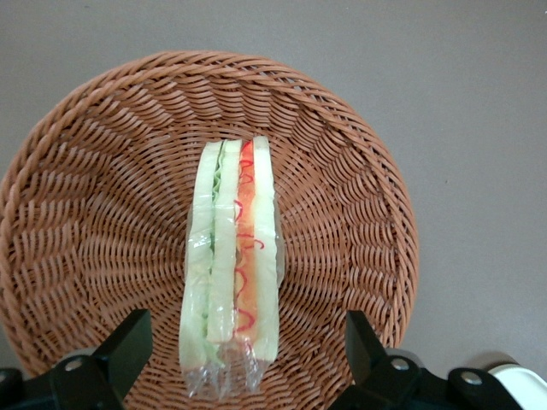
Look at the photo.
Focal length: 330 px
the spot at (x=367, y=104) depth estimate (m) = 0.273
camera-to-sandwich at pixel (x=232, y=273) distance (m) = 0.172
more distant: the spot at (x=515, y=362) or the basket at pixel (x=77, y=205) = spot at (x=515, y=362)
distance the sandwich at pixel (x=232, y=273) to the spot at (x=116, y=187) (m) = 0.143
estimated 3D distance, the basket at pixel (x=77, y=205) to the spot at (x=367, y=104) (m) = 0.245
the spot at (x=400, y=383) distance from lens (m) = 0.095
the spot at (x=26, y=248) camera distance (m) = 0.232
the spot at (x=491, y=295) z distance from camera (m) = 0.302
